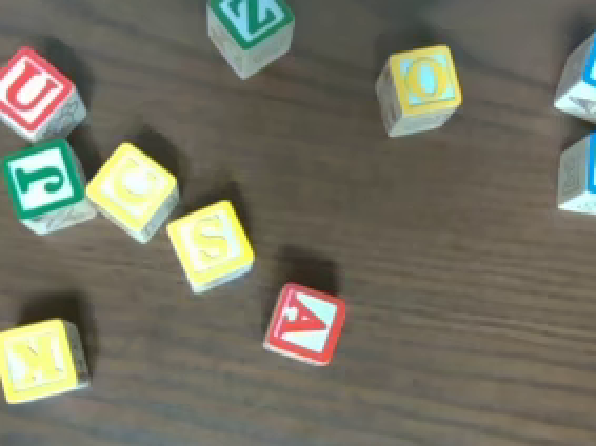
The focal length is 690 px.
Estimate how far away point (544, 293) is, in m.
0.340
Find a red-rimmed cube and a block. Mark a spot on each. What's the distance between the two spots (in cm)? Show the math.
Red-rimmed cube: at (304, 322), depth: about 29.8 cm
Block: at (251, 19), depth: about 30.9 cm
Gap across the image: about 13.9 cm
Depth gap = 30.9 - 29.8 = 1.1 cm
Straight-line distance = sqrt(gap across the image^2 + depth gap^2) = sqrt(13.9^2 + 1.1^2) = 13.9 cm
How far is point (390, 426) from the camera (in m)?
0.328
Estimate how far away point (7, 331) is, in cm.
31.6
